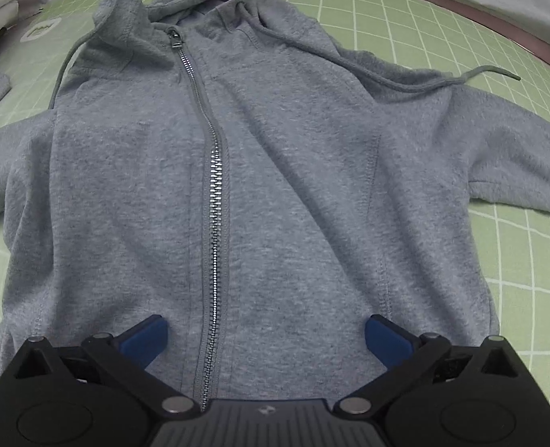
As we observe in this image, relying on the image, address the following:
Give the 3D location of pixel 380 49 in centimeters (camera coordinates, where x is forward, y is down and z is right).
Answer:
(22.0, -15.4, 9.2)

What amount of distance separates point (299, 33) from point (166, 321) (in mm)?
220

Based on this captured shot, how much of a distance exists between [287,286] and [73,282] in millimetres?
100

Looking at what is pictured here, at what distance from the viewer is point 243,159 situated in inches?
5.88

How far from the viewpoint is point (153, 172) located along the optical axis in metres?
0.142

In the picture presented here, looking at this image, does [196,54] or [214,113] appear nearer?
[214,113]

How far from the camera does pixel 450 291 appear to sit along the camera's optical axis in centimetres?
12.3

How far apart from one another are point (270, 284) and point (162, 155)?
8.5 cm

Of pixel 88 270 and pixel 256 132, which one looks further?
pixel 256 132

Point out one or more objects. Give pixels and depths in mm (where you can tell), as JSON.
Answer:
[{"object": "green grid mat", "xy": [529, 267]}, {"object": "grey zip-up hoodie", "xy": [267, 179], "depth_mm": 147}]

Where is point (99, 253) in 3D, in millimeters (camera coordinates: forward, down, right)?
(125, 13, -83)

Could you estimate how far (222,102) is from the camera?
6.80 inches

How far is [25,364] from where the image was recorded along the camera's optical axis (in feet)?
0.194

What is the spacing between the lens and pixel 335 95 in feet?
0.571

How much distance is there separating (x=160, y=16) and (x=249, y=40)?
10.8cm

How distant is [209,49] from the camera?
0.198 metres

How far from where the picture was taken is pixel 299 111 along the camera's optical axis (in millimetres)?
167

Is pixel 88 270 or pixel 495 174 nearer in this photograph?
pixel 88 270
